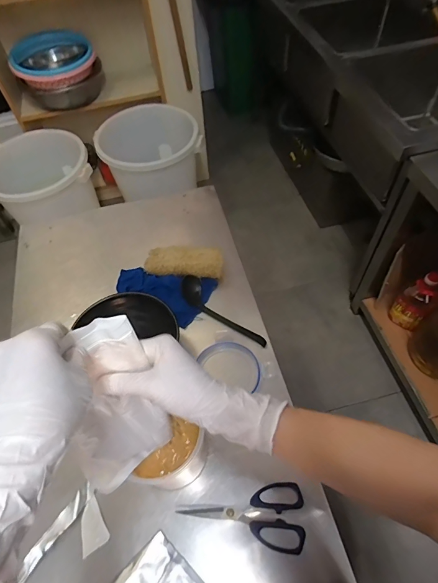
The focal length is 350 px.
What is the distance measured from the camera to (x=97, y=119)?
2.141 metres

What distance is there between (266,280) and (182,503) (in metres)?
1.295

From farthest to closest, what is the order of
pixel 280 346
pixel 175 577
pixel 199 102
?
1. pixel 199 102
2. pixel 280 346
3. pixel 175 577

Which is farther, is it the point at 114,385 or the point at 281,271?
the point at 281,271

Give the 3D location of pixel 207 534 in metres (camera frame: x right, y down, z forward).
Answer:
(-0.017, 0.358, 0.497)

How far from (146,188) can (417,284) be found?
1.160m

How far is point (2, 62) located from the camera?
184.4 cm

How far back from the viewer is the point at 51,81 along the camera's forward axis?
1.708 metres

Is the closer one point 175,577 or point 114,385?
point 114,385

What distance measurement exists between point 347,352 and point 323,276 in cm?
40.5

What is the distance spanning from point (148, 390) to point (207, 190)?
2.379 feet

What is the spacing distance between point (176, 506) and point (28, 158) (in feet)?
5.995

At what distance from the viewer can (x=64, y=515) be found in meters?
0.516

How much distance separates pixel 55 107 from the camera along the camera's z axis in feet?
5.930

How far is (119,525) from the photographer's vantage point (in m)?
0.511

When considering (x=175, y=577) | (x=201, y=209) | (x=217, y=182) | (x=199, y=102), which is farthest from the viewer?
(x=217, y=182)

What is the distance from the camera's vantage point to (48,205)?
1.688 m

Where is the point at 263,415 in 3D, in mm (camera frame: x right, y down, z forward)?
(40, 113, 313)

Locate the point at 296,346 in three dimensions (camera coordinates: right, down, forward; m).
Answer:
(0.361, 0.257, 1.625)

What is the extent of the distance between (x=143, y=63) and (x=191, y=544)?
7.295ft

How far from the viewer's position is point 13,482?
181mm

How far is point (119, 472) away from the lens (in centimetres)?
43.1

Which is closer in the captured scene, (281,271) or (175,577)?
(175,577)
